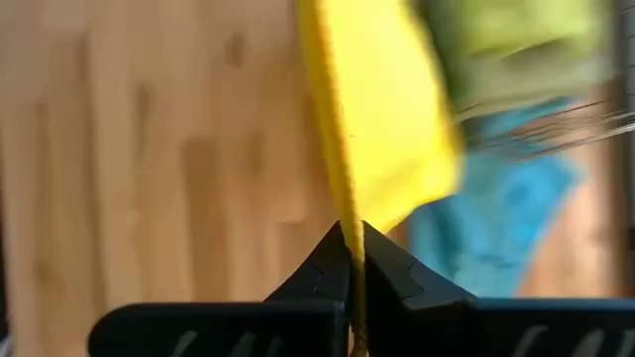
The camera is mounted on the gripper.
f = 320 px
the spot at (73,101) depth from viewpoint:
34.1 centimetres
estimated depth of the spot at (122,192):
34.8 centimetres
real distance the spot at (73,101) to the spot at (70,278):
19.0 centimetres
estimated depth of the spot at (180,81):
35.5 centimetres
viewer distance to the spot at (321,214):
37.7 centimetres
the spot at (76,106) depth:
34.2 centimetres
